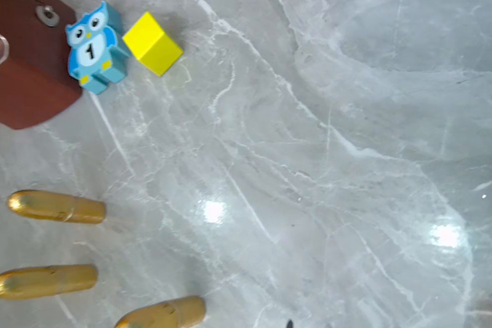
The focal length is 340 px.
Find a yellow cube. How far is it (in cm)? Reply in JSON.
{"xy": [155, 49], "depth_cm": 26.6}
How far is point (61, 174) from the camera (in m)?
0.309
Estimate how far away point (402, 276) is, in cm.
19.4
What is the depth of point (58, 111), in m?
0.325
